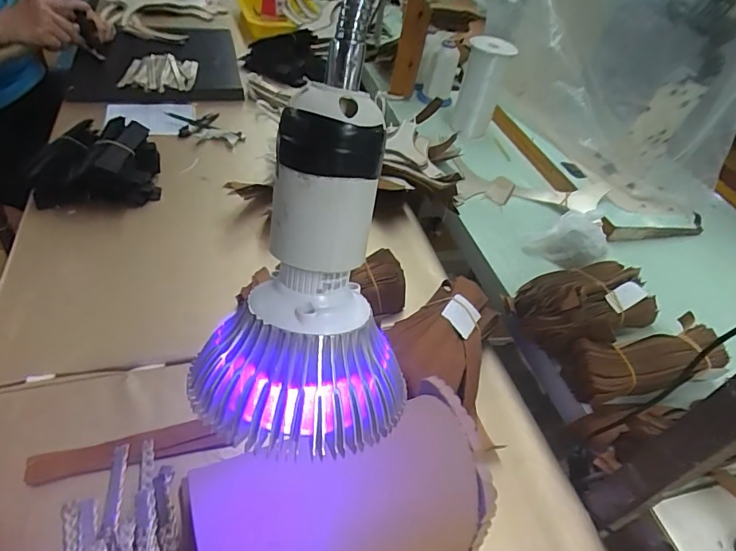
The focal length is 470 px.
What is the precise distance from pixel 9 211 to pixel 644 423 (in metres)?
1.38

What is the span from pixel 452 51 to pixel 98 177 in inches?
23.01

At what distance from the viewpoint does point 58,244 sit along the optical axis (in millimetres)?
590

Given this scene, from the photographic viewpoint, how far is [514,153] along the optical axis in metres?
0.79

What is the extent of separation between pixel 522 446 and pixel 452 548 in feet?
0.48

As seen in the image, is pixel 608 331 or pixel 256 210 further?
pixel 256 210

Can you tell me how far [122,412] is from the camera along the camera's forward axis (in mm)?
435

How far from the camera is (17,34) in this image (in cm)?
75.5

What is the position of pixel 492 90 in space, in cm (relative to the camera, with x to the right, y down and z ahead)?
(19.6, -29.2, 74.4)

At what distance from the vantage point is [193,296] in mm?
564

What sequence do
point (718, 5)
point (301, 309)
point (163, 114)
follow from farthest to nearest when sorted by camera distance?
point (163, 114) → point (718, 5) → point (301, 309)

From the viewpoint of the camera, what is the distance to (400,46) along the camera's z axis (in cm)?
77.7

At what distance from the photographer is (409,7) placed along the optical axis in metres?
0.71

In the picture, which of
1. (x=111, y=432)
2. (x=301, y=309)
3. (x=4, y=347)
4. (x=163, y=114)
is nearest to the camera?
(x=301, y=309)

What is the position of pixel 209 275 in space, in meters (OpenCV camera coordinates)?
(-0.197, 0.000, 0.585)

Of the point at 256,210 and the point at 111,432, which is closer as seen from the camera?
the point at 111,432

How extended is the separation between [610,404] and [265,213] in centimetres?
45.7

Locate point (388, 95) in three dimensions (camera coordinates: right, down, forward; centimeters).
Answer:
(3.6, -31.6, 82.9)

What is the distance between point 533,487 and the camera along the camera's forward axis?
1.447ft

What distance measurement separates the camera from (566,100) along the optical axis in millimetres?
758

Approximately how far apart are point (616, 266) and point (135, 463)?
1.841 feet

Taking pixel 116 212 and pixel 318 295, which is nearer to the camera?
pixel 318 295

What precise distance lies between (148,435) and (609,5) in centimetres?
89.9
